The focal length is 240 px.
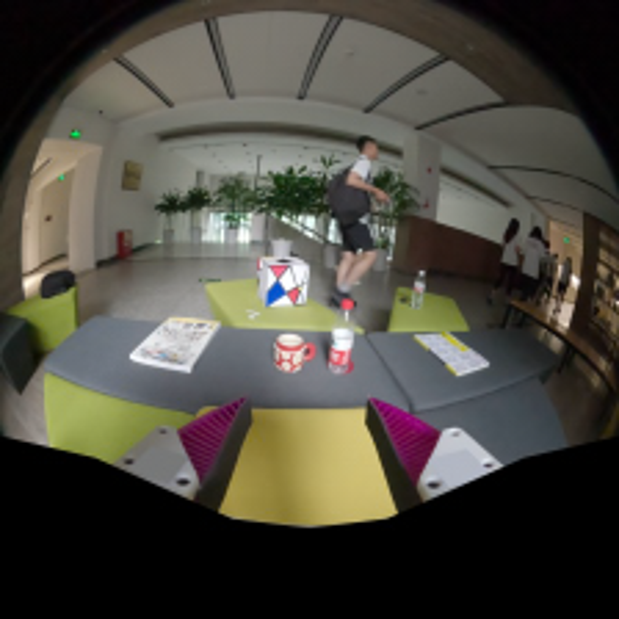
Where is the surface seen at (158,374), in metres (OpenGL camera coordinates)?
(-0.450, -0.196, -0.599)

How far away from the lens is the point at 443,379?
71.3 centimetres

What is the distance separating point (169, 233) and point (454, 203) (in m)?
9.231

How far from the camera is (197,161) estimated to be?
20.547 feet

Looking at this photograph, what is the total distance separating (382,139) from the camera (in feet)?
14.124

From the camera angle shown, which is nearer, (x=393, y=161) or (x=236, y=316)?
(x=236, y=316)

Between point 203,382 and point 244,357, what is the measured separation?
0.176 metres

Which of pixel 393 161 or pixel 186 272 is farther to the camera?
pixel 393 161

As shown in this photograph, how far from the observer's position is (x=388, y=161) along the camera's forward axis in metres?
5.560

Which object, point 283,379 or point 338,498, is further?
point 283,379

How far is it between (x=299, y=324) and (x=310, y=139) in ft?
18.049

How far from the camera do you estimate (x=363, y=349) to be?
88.5 cm

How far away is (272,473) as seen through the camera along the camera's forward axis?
1.143 feet

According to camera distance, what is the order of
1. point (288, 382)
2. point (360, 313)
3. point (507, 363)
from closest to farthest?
point (288, 382)
point (507, 363)
point (360, 313)

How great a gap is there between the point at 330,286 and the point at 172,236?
188.30 inches

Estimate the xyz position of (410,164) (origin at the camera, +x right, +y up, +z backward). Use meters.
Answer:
(1.982, 2.846, -3.839)

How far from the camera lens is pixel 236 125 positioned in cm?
418.2

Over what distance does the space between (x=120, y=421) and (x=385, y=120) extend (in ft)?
16.589

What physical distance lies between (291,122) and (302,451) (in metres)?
5.674

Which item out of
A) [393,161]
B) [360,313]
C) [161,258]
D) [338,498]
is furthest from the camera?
[393,161]

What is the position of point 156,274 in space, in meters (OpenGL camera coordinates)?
(-2.227, 0.489, -2.966)

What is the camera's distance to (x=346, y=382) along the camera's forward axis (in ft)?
2.259

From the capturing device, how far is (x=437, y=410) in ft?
1.897
